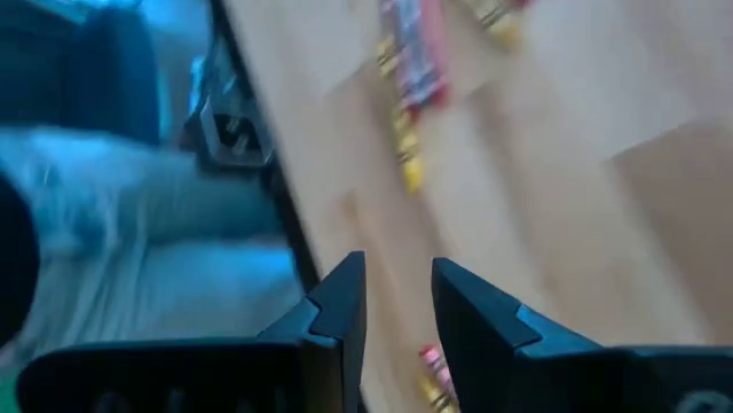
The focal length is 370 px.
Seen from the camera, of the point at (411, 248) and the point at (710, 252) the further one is the point at (411, 248).
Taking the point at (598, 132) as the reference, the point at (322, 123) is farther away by 8.7 cm.
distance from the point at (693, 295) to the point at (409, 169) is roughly 14.3 cm
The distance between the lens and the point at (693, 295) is 15.4 cm.
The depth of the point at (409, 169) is 21.8 cm.
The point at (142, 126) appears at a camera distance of 105.9 cm.
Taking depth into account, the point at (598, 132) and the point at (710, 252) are 6.6 cm apart.
